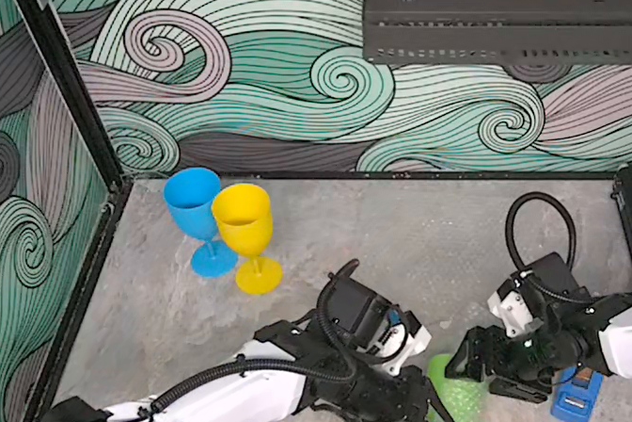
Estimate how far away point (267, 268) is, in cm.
110.2
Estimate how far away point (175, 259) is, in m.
1.124
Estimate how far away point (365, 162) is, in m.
1.266
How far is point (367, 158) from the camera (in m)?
1.263
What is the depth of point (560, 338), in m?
0.710
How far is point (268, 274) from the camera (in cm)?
109.6
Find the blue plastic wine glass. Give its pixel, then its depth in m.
(194, 192), 1.017 m
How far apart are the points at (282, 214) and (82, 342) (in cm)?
37.4
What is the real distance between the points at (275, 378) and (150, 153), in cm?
79.7
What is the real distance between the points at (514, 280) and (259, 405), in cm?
34.0
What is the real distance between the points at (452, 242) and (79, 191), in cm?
64.6
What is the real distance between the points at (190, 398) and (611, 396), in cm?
63.5
